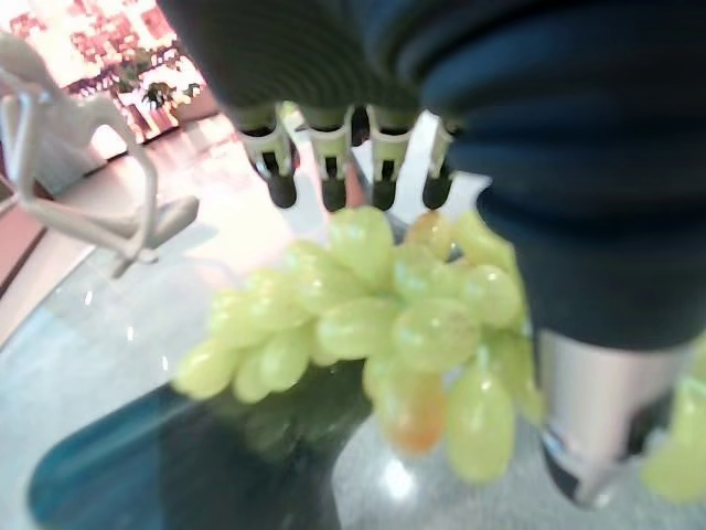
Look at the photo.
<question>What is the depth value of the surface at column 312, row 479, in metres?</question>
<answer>The surface at column 312, row 479 sits about 0.145 m away.</answer>
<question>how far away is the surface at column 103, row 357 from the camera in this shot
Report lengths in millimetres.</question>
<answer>It's 856 mm away.</answer>
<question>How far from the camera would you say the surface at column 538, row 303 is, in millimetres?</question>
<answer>The camera is 59 mm from the surface at column 538, row 303.</answer>
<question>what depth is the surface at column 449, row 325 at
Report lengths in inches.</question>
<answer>Estimated at 4.2 in.</answer>
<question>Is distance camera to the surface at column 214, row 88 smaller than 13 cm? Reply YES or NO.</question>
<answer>YES.</answer>
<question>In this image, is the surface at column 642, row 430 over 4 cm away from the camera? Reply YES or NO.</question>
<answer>YES.</answer>
